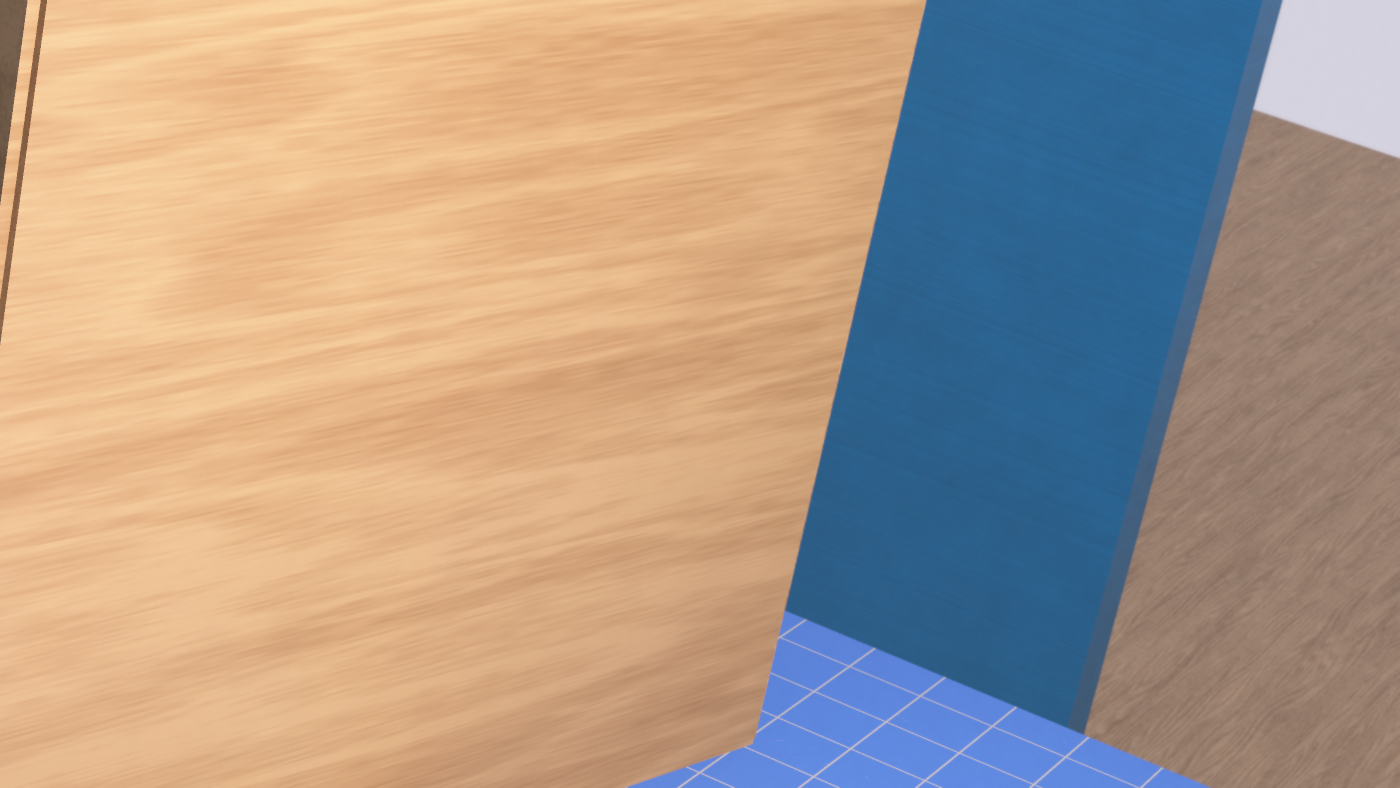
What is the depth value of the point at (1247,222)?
5.53 m.

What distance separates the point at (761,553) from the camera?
1.72 m.

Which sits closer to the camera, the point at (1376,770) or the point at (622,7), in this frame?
The point at (622,7).

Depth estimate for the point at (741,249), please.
1.61 m.

